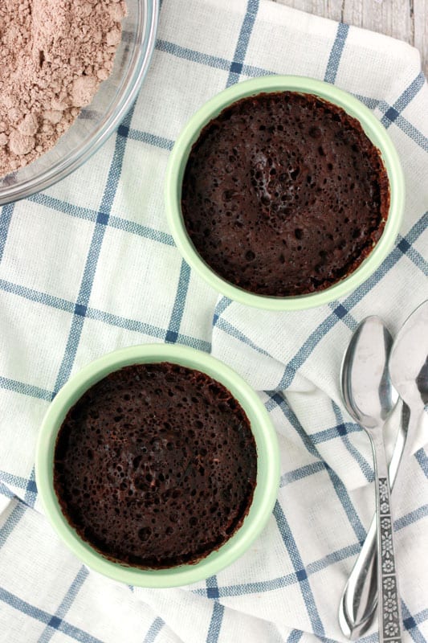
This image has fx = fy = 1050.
Operator: Please give distance of the baked chocolate cake near (x=155, y=465) from the mint colored ramekin near (x=262, y=481). Report lengths in cm. Use a full sentence.
Robot: A straight line from the baked chocolate cake near (x=155, y=465) to the mint colored ramekin near (x=262, y=481) would be 4.3 cm long.
Operator: Determine the physical width of the mint colored ramekin near (x=262, y=481). Report lengths in cm. Use a full sentence.
Robot: Edge to edge, the mint colored ramekin near (x=262, y=481) spans 9.5 cm.
Operator: how wide would u say the baked chocolate cake near (x=155, y=465) is
Report lengths in cm. Use a full sentence.
Robot: The width across the baked chocolate cake near (x=155, y=465) works out to 8.1 cm.
